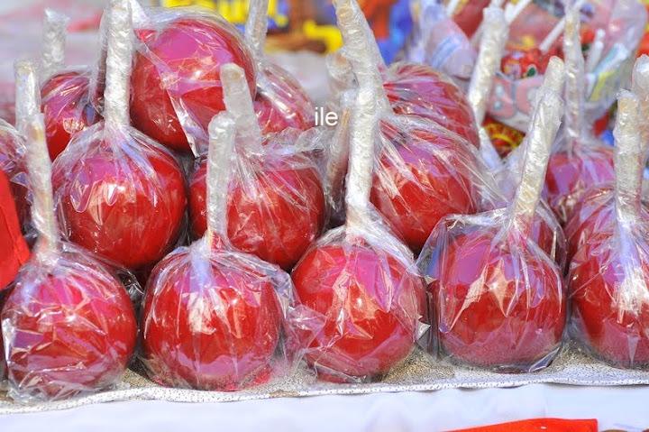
The candy apple at column 209, row 323 — how wide is it in reality? A rough figure will do. Say it as you would aloud.
Answer: Eight centimetres.
Distance of the candy apple at column 209, row 323 from the lens? A rough figure will do. Say it as you would aloud.
Answer: Sixty-seven centimetres.
